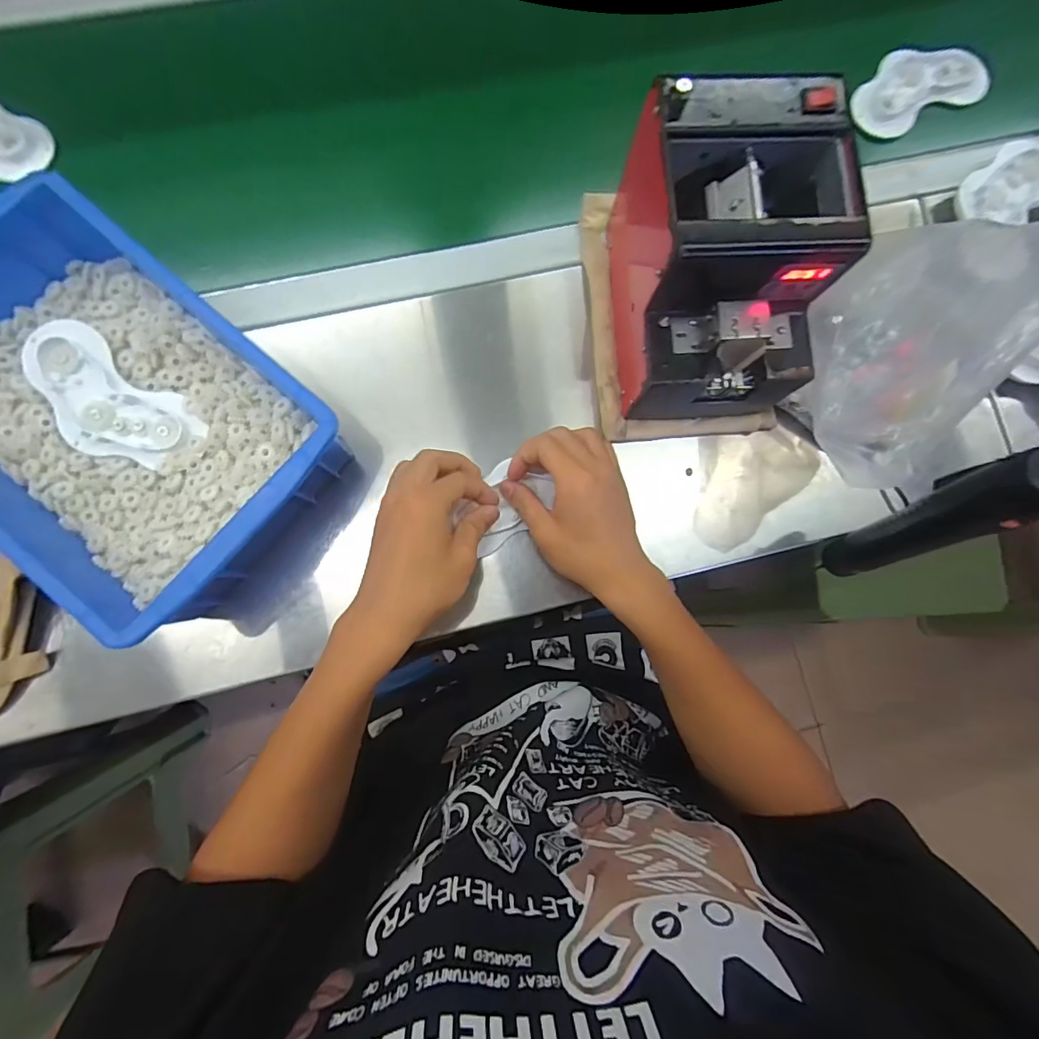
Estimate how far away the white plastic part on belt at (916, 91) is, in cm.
49.8
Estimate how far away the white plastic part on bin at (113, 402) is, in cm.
37.2
